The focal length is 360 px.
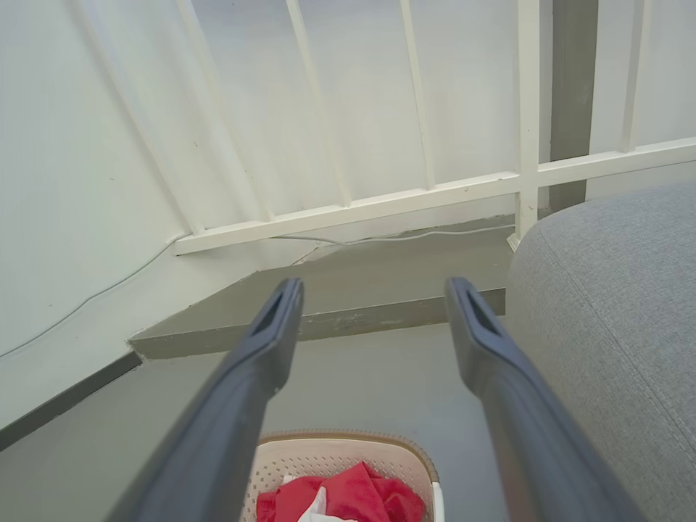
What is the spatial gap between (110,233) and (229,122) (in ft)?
1.233

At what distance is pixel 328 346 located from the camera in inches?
31.21

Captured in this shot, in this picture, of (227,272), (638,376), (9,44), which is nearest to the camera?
(638,376)

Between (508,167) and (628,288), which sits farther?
(508,167)

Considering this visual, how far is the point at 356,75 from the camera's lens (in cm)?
73.2

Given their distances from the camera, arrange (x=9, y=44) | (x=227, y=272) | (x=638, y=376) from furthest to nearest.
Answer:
(x=227, y=272) > (x=9, y=44) > (x=638, y=376)

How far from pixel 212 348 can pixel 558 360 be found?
77.8 cm

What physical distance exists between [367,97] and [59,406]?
39.48 inches

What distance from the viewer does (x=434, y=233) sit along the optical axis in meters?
0.956

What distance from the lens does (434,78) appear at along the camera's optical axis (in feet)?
2.405

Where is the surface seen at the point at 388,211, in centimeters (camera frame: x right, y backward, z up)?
(9.2, -78.3, 11.0)

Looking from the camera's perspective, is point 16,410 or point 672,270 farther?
point 16,410

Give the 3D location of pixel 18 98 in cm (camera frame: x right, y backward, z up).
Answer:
(-61.3, -65.1, 30.3)

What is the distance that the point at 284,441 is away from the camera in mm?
473

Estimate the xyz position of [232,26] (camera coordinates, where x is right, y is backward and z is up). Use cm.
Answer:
(-23.4, -71.5, 47.6)

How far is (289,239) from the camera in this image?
39.73 inches

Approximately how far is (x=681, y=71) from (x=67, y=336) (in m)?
1.388

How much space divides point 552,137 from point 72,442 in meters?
1.206

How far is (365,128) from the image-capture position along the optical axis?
788mm

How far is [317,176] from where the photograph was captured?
2.848 feet

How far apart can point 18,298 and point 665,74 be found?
4.462 ft

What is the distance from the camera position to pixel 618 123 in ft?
2.360

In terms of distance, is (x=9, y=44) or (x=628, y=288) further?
(x=9, y=44)
